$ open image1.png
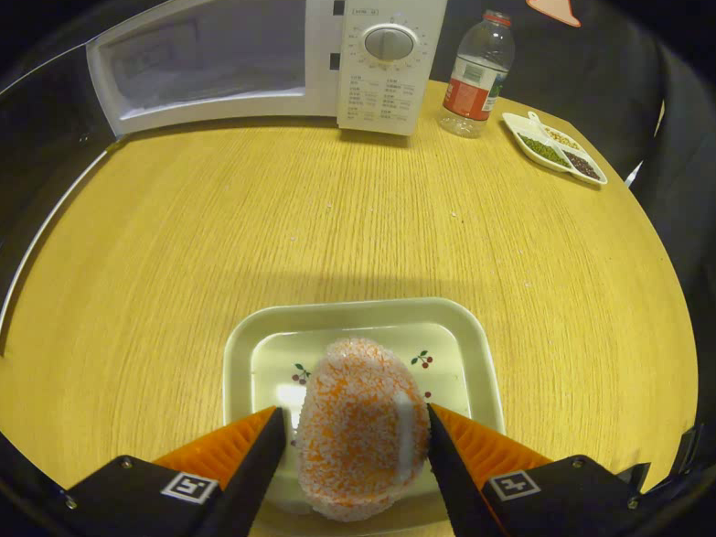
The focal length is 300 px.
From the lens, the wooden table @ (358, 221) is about 22.3 centimeters away.
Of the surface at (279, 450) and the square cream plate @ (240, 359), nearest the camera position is the surface at (279, 450).
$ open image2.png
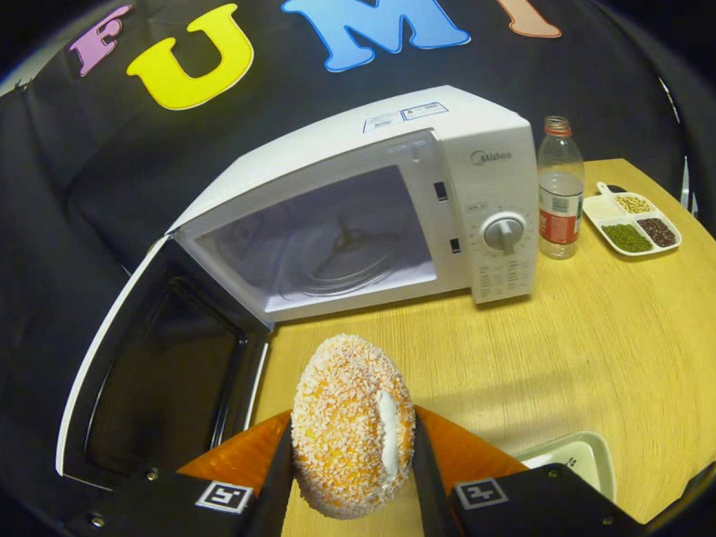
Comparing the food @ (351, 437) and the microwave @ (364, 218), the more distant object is the microwave.
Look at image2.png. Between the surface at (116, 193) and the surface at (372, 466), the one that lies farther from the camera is the surface at (116, 193).
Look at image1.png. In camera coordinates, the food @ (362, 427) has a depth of 10.2 centimeters.
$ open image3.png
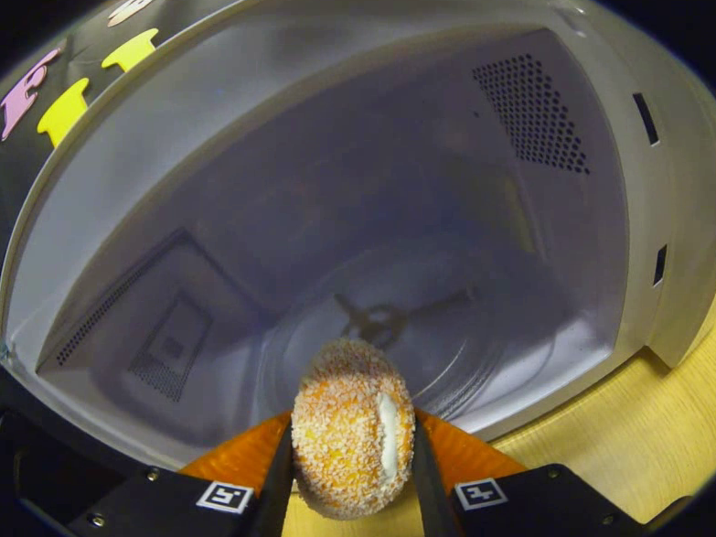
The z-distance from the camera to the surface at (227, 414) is 20.5 centimeters.
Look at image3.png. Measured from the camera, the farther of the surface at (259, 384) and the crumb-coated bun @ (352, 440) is the surface at (259, 384).
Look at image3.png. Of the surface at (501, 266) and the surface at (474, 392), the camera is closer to the surface at (474, 392).
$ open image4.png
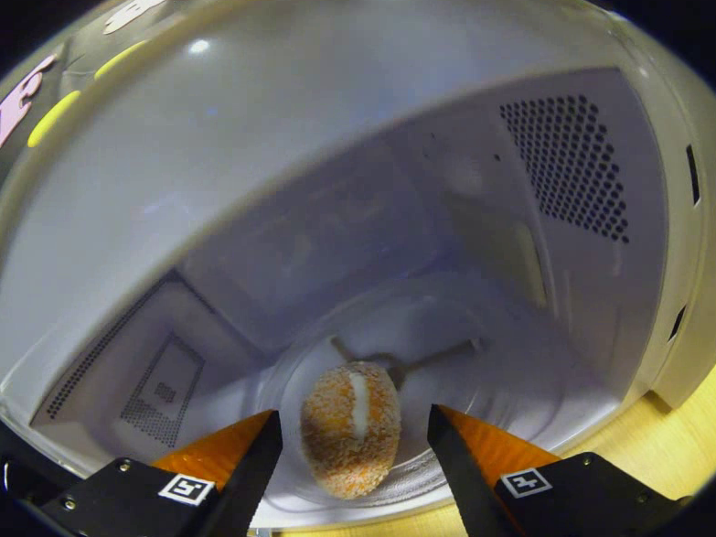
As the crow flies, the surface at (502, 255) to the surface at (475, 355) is 8.7 centimeters.
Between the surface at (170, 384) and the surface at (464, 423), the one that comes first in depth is the surface at (464, 423).
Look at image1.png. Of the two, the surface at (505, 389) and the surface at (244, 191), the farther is the surface at (244, 191).
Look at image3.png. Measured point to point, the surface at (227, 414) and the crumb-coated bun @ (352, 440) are 16.8 centimeters apart.
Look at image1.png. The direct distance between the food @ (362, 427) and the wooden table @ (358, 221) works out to 16.5 centimeters.
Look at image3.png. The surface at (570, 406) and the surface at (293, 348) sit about 25.7 centimeters from each other.
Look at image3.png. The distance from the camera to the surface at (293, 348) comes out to 28.5 centimeters.
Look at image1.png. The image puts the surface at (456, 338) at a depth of 17.1 centimeters.
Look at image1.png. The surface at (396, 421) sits 10.5 centimeters from the camera.
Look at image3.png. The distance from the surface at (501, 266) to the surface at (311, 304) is 21.7 centimeters.
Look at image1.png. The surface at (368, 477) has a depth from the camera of 9.0 centimeters.
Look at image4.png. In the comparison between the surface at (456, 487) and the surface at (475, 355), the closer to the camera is the surface at (456, 487).
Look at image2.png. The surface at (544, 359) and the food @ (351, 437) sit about 27.6 centimeters from each other.
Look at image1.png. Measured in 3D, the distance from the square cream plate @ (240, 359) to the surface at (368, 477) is 10.3 centimeters.
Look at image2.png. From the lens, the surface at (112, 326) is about 18.3 centimeters away.
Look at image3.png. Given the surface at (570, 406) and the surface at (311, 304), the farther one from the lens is the surface at (311, 304).
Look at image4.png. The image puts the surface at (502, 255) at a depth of 20.1 centimeters.
